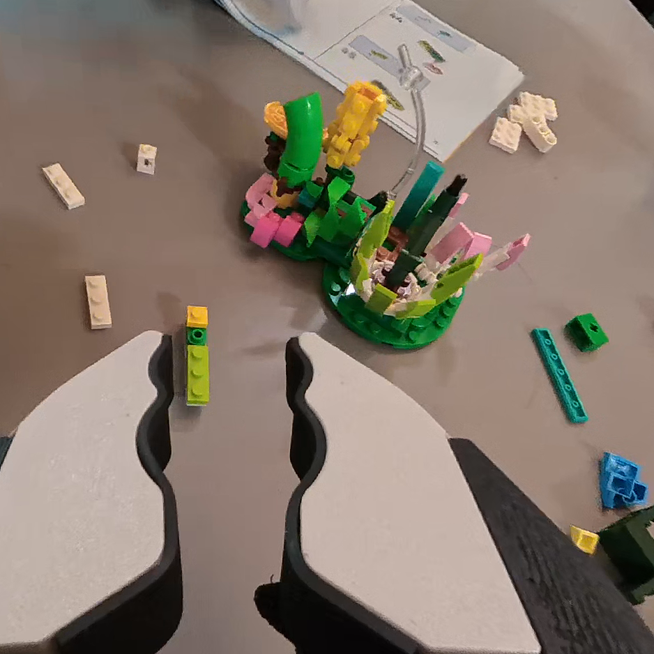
the partly built flower model seen at (362, 226) camera distance: 24.5 cm
3D distance between the partly built flower model seen at (362, 226) and the spot at pixel (161, 271): 8.8 cm
dist the spot at pixel (281, 162) to the spot at pixel (279, 302): 6.2 cm
deeper of the spot at pixel (42, 645) and the spot at pixel (279, 302): the spot at pixel (279, 302)
nearer of the spot at pixel (183, 503) and the spot at pixel (161, 271): the spot at pixel (183, 503)
lens-to-spot at pixel (281, 162) distance: 25.5 cm
